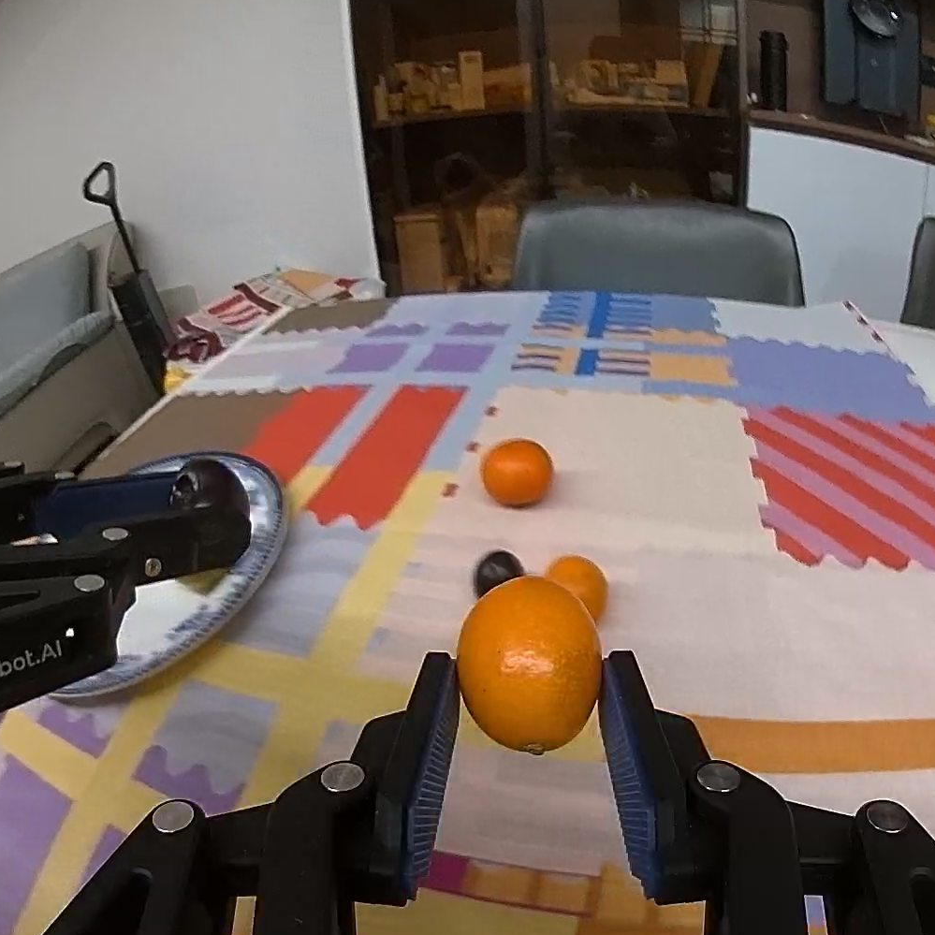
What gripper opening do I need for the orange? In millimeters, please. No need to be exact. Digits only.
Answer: 29
